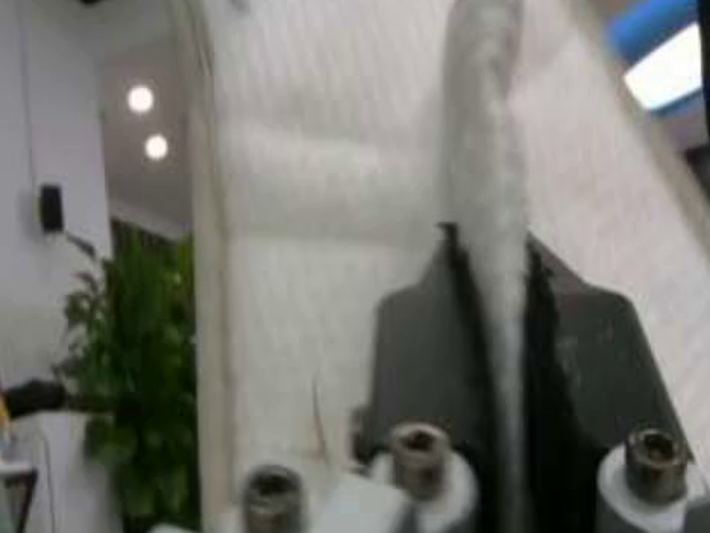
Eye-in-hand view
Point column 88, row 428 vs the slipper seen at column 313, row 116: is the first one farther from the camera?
yep
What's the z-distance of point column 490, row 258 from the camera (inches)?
5.0 in
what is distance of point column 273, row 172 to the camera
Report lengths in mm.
165 mm
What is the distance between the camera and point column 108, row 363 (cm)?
352.0 cm
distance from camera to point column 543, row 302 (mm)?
115 mm
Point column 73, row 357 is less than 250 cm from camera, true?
nope
